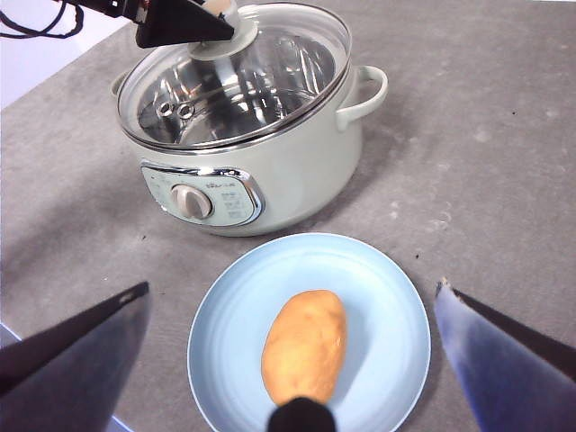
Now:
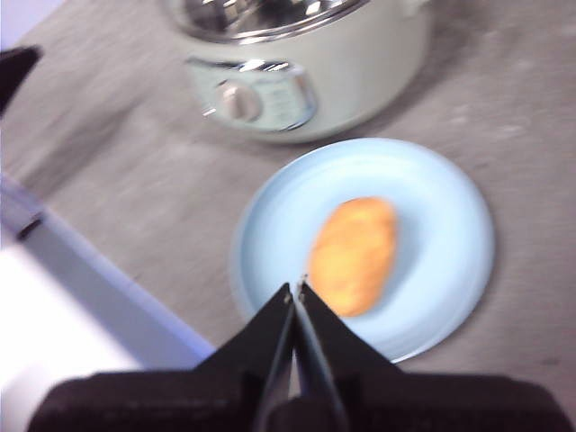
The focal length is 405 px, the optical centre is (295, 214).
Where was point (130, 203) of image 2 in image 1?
[77, 301]
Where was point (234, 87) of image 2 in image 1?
[186, 190]
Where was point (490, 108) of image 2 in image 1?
[417, 204]
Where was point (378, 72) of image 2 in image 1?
[320, 176]
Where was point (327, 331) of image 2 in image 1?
on the gripper
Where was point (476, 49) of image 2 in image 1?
[402, 153]
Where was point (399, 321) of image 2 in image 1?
[351, 413]
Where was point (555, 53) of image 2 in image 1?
[467, 157]
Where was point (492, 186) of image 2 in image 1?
[426, 275]
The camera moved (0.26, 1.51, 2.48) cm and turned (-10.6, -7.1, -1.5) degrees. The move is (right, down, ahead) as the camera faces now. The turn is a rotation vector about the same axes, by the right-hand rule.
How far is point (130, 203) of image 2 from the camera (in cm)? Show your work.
In image 1: (77, 301)
Lens distortion: small
With the camera's turn undone = (77, 301) rotated by (10.6, 7.1, 1.5) degrees = (141, 217)
Shift in y = 217 - 203 = 14 px
Pixels from centre = 217 - 214 = 3 px
Depth = (focal length · move down - pixels from centre · move ahead) / shift = (405 · 1.51 - 3 · 2.48) / 14 = (611.55 - 7.44) / 14 = 604.11 / 14 = 43.2 cm
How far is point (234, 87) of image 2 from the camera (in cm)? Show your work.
In image 1: (186, 190)
Lens distortion: small
With the camera's turn undone = (186, 190) rotated by (10.6, 7.1, 1.5) degrees = (238, 112)
Shift in y = 112 - 87 = 25 px
Pixels from centre = 112 - 214 = -102 px
Depth = (focal length · move down - pixels from centre · move ahead) / shift = (405 · 1.51 - (-102) · 2.48) / 25 = (611.55 - (-252.96)) / 25 = 864.51 / 25 = 34.6 cm
